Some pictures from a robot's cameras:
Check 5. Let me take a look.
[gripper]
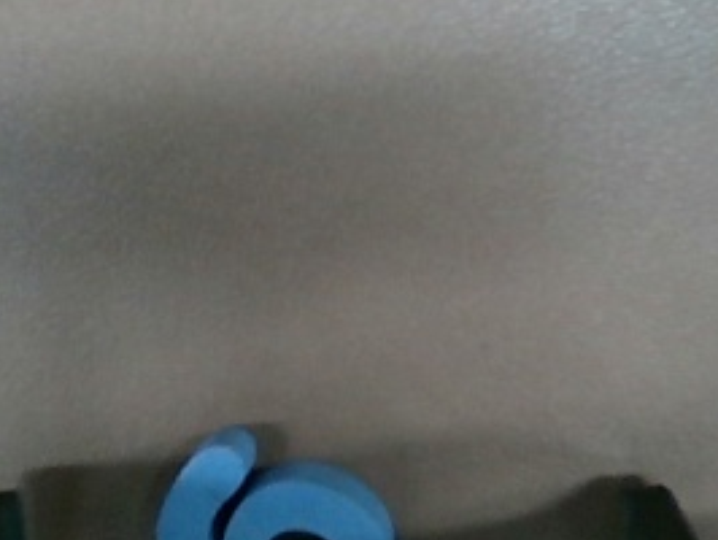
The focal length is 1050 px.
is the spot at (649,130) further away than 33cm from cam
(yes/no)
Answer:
no
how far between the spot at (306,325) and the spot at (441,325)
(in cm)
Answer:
about 1.9cm
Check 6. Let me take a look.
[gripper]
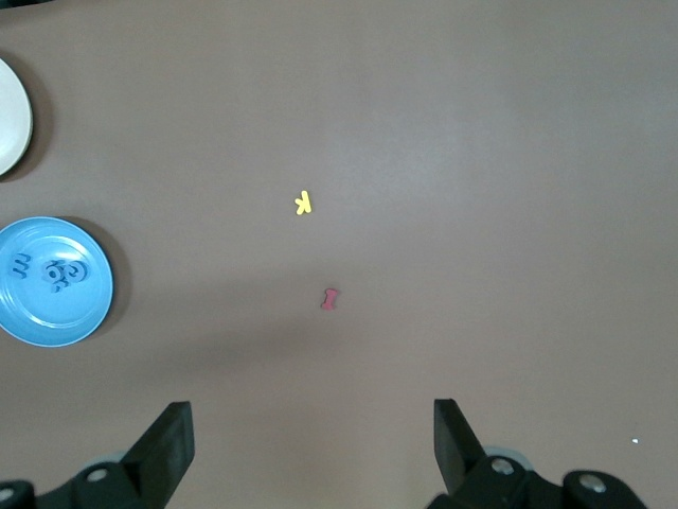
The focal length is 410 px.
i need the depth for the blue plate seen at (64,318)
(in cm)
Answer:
about 62.5cm
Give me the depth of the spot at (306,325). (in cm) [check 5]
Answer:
about 15.0cm
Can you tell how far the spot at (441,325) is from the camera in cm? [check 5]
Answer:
about 14.9cm
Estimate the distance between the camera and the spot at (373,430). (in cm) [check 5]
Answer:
about 15.2cm
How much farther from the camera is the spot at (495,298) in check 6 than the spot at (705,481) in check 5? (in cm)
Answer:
48.4cm
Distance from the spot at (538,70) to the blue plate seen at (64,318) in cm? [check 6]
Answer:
about 80.7cm
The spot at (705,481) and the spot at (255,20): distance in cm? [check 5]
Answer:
about 9.0cm
